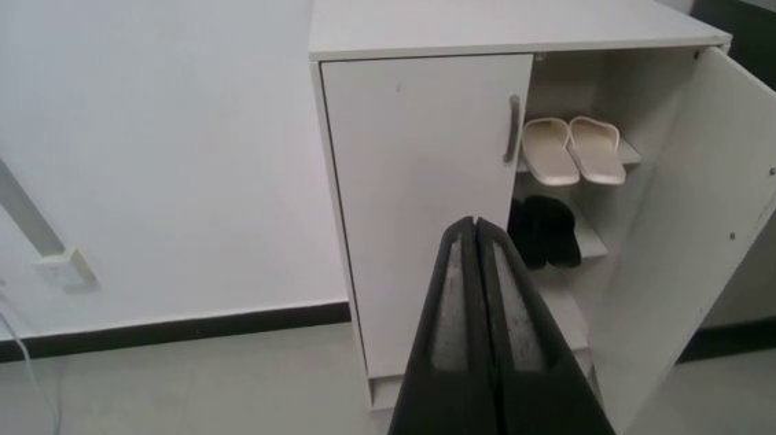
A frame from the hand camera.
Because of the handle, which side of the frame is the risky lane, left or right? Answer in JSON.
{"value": "right"}
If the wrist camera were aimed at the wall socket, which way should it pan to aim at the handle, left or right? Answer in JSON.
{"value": "right"}
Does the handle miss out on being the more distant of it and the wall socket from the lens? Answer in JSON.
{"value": "yes"}
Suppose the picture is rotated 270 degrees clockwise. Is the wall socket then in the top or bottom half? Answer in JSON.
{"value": "bottom"}
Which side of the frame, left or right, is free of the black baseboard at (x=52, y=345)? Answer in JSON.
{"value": "right"}
